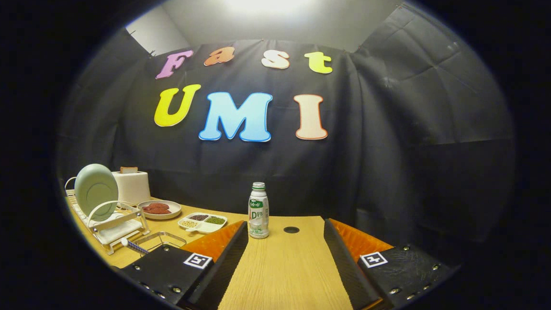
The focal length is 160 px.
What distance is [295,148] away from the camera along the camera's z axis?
0.736 meters

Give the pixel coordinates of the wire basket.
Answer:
(163, 240)

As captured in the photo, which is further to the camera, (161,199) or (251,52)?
(251,52)

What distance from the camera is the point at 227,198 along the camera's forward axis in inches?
26.50

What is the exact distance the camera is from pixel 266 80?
798 mm

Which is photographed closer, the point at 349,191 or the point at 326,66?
the point at 349,191

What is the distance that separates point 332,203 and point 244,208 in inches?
16.84

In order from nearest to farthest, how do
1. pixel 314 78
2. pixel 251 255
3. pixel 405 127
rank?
pixel 251 255 → pixel 405 127 → pixel 314 78

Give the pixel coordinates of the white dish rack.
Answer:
(115,224)

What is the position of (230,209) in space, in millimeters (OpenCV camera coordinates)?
(-213, 287, 665)

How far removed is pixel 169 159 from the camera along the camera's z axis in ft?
2.234

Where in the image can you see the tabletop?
[285,279]

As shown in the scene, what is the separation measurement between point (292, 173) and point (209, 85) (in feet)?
2.393

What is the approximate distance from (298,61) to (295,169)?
0.798 meters

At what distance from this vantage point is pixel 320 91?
2.657ft

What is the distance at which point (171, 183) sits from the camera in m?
0.662

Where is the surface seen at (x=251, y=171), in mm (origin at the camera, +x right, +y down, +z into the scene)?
(-109, 85, 702)

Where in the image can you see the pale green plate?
[96, 191]

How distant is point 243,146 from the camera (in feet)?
2.359

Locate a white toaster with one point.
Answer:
[132,186]

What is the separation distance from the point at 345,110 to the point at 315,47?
0.677 meters

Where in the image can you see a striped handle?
(134, 246)

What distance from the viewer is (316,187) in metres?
0.711
